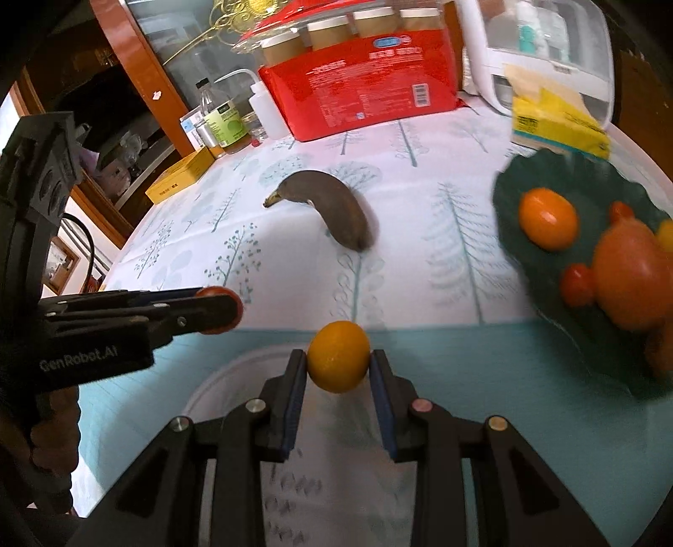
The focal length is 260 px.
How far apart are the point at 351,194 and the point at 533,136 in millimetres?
236

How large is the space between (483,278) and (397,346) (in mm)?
73

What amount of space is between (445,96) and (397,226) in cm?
28.4

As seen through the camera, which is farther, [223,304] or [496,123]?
[496,123]

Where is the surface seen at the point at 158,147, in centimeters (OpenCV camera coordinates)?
(-117.0, -93.0, 118.6)

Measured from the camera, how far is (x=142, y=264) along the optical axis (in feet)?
1.098

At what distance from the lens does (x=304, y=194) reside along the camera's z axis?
0.227 m

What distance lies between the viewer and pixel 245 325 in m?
0.189

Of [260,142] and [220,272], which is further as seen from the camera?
[260,142]

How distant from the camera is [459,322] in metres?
0.139

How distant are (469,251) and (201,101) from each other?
1.883ft

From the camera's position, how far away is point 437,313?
0.483ft

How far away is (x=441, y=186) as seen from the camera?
21.0 cm

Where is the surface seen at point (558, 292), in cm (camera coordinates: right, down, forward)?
(13.2, 0.2, 11.2)

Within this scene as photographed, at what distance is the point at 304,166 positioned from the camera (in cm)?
31.1

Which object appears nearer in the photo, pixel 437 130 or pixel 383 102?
pixel 437 130

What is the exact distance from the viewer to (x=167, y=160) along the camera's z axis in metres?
1.197
